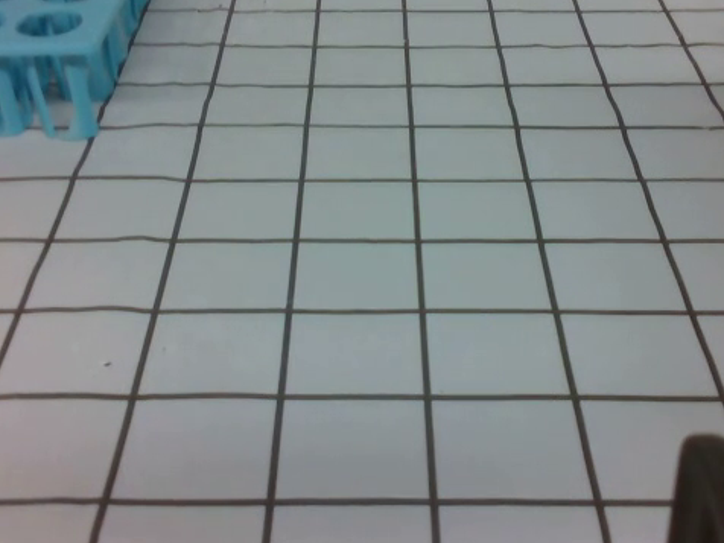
Prompt: At what distance from the camera does the point at (x=107, y=212) appear, in centimetres?
Response: The depth at the point at (x=107, y=212) is 35.4 cm.

Prompt: how far away is the point at (x=306, y=478) from the camera in this shot
I need it in centimetres.
Response: From the viewpoint of this photo, the point at (x=306, y=478) is 26.8 cm away.

Prompt: Would you say the point at (x=388, y=437) or the point at (x=714, y=78) is farther from the camera?
Response: As for the point at (x=388, y=437) and the point at (x=714, y=78), the farther away is the point at (x=714, y=78).

Prompt: In this picture, how far from the camera is the point at (x=283, y=256), in centimetres?
Response: Looking through the camera, the point at (x=283, y=256) is about 33.7 cm away.

Prompt: How far into the scene is the point at (x=256, y=391), counting from the camera, in centimetres?
Response: From where the picture was taken, the point at (x=256, y=391) is about 29.1 cm away.

